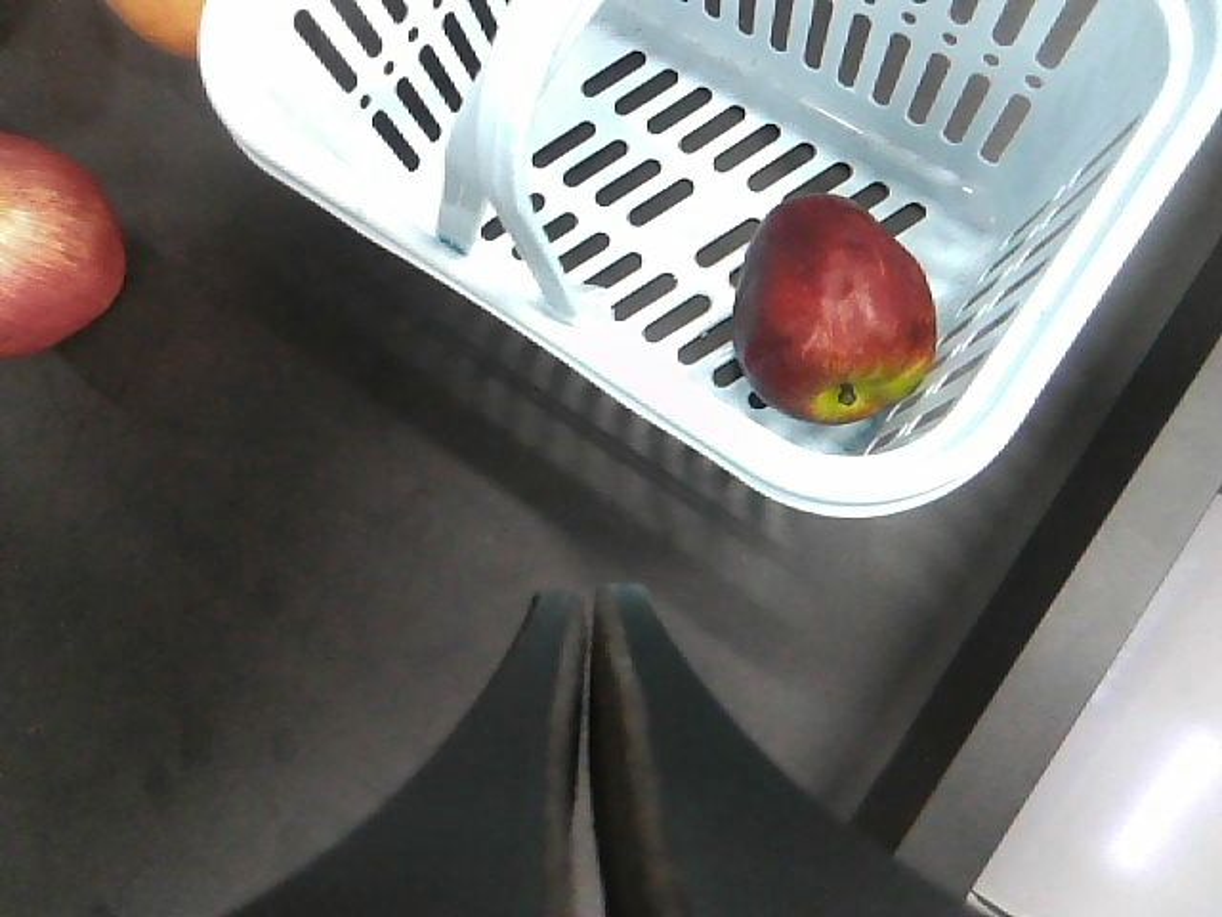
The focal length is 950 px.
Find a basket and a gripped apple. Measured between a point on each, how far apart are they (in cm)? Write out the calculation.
Basket: at (579, 163), depth ≈ 42.9 cm
Gripped apple: at (833, 325), depth ≈ 32.1 cm
Gap in the image plane ≈ 11.9 cm
Depth gap = 42.9 − 32.1 = 10.8 cm
Straight-line distance = √(gap in the image plane² + depth gap²) = √(11.9² + 10.8²) = 16.1 cm
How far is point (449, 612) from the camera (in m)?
0.397
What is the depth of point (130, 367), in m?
0.450
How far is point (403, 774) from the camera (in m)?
0.387
